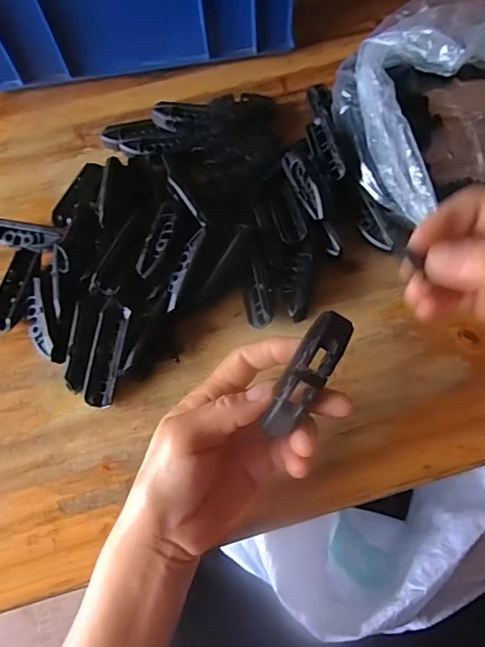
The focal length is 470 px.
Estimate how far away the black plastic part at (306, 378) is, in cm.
24.6
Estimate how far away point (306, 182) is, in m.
0.371
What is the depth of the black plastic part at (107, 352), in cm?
33.5
